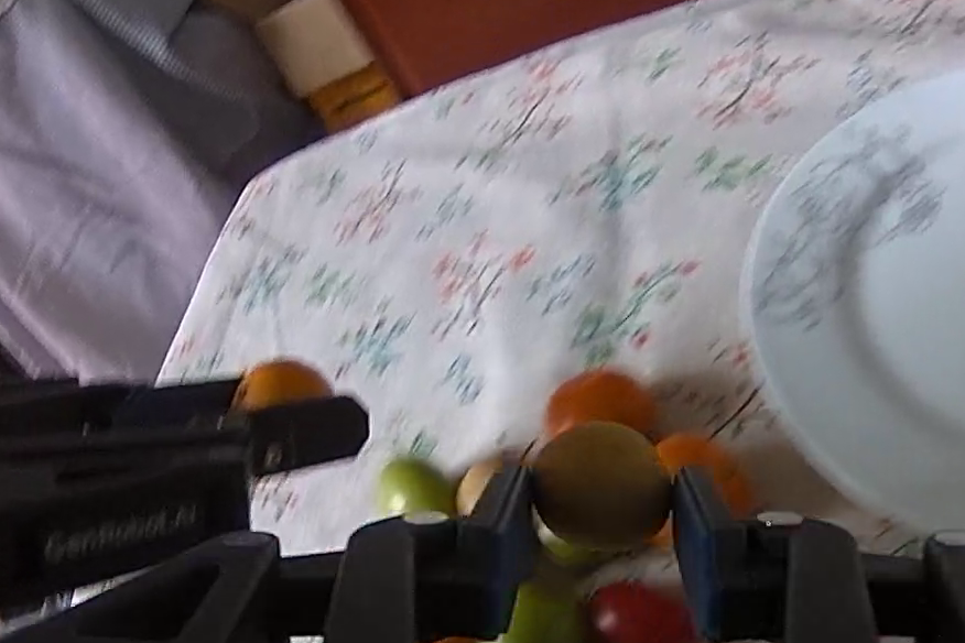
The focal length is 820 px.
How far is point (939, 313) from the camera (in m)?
0.24
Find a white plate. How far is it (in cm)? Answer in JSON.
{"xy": [917, 262], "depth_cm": 25.9}
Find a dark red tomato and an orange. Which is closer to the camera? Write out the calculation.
Dark red tomato: pixel (648, 625), depth ≈ 20.2 cm
Orange: pixel (593, 396), depth ≈ 24.6 cm
Compare the depths: 20.2 < 24.6
Closer: dark red tomato
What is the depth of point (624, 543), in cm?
14.2
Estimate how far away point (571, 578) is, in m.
0.23
